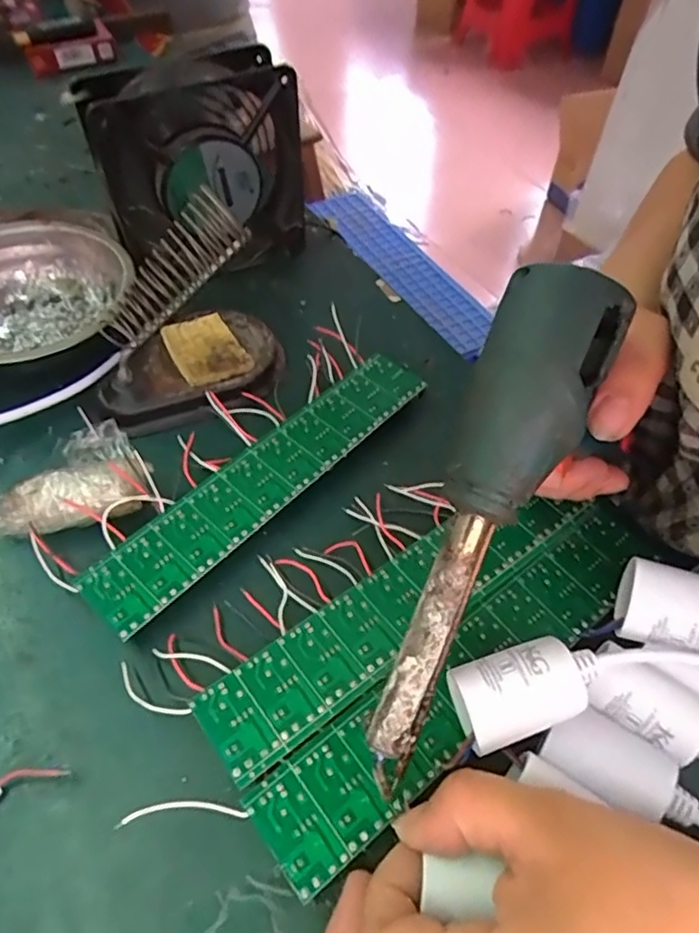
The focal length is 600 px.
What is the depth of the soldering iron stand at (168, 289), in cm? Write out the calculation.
Opposite edges: (202, 187), (202, 416)
Physical span: about 11.9 cm
Apparent span = 416 - 187 = 229 px
Distance from the camera = focal length * physical span / apparent span = 600 * 11.9 / 229 = 31.2 cm
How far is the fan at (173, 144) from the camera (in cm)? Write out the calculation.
Opposite edges: (69, 89), (298, 90)
Physical span: about 13.7 cm
Apparent span = sqrt((298 - 69)^2 + (90 - 89)^2) = 229 px
Distance from the camera = focal length * physical span / apparent span = 600 * 13.7 / 229 = 35.9 cm
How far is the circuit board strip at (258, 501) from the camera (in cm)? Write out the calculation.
Opposite edges: (97, 613), (396, 363)
Physical span: about 19.7 cm
Apparent span = sqrt((396 - 97)^2 + (613 - 363)^2) = 390 px
Distance from the camera = focal length * physical span / apparent span = 600 * 19.7 / 390 = 30.3 cm
